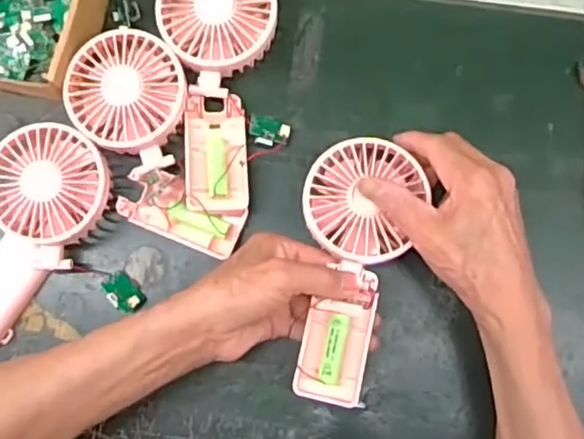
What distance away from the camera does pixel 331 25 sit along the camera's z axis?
503 millimetres

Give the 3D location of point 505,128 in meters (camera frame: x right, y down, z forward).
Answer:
(0.163, -0.069, 0.491)

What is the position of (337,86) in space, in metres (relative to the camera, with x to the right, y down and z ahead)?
(0.036, -0.105, 0.503)

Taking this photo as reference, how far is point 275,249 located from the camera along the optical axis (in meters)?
0.434

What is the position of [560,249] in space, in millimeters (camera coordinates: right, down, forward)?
(199, 23, 477)

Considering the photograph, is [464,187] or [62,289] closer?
[464,187]

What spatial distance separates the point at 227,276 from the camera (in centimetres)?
40.1

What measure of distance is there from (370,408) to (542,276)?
0.162 meters

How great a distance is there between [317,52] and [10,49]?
23.3 cm

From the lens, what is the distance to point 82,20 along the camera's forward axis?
0.463 meters

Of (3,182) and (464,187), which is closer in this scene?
(464,187)

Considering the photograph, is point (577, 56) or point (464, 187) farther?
point (577, 56)

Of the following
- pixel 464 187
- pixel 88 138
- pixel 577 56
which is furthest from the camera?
pixel 577 56

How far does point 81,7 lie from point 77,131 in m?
0.093

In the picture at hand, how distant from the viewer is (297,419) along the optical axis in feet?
1.511

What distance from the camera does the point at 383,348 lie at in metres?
0.469

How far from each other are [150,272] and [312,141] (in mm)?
161

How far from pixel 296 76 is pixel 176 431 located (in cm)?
28.7

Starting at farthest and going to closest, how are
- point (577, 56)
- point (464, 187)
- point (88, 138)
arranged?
1. point (577, 56)
2. point (88, 138)
3. point (464, 187)

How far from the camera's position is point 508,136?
49.0 centimetres

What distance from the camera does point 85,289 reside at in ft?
1.563

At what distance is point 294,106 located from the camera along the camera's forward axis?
0.497 meters

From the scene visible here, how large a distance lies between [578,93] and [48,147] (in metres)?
0.399
